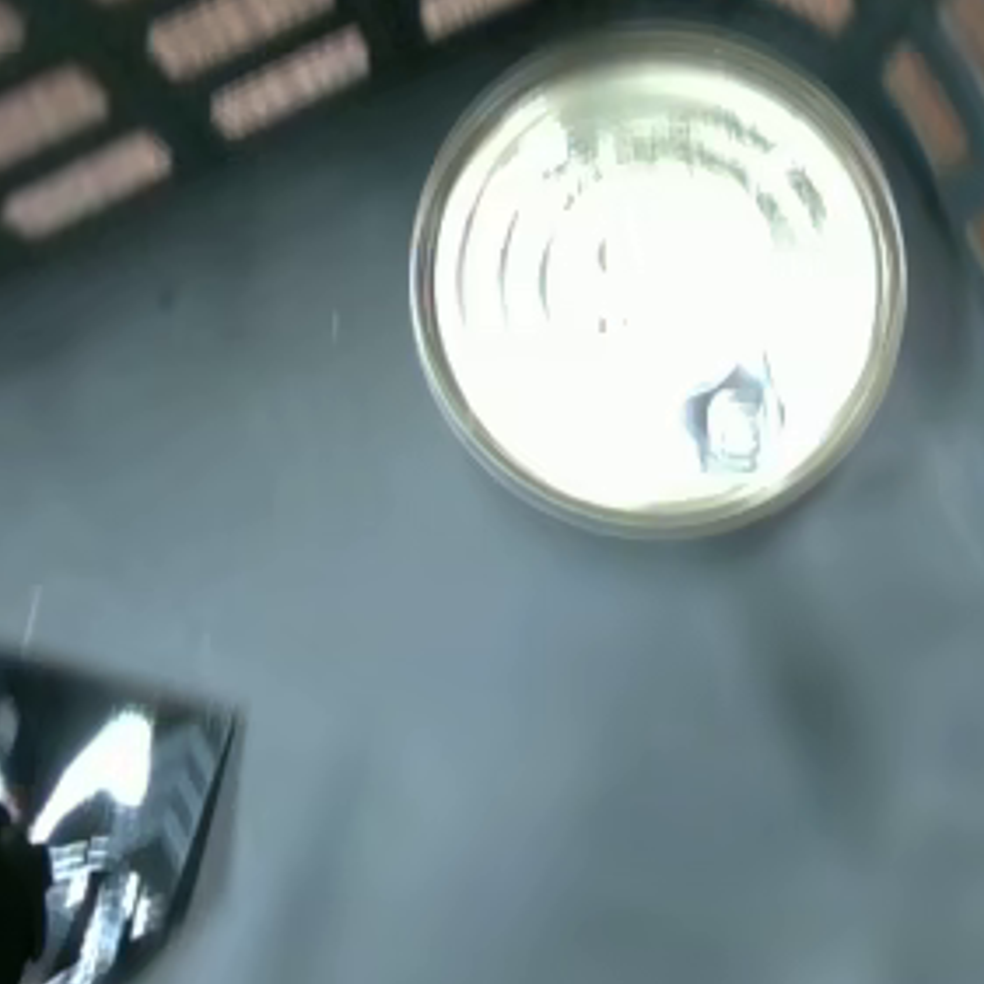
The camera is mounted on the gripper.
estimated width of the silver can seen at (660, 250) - 8.4cm
